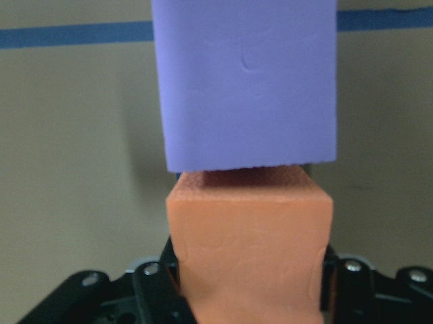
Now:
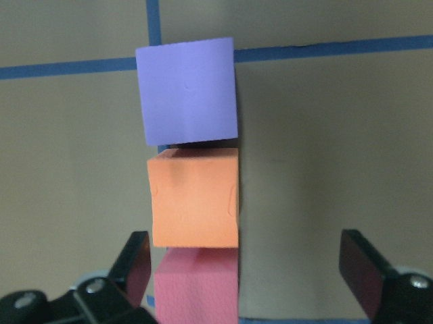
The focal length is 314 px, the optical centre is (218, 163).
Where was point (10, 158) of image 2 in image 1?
out of view
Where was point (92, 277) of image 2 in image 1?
on the gripper
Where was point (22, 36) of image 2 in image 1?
out of view
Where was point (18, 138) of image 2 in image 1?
out of view
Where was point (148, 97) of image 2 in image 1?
moved
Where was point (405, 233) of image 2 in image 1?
out of view
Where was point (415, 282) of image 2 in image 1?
on the gripper
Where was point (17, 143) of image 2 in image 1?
out of view
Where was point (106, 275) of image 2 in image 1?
on the gripper
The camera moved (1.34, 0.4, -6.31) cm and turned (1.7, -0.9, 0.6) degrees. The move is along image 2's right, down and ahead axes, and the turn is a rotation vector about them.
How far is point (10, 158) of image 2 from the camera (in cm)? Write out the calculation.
Same point in image 1: out of view, so can't triangulate
Estimated depth ≈ 25.2 cm
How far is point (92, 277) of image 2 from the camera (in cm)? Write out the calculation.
Same point in image 1: it moves with the camera, so can't triangulate
Estimated depth ≈ 10.5 cm
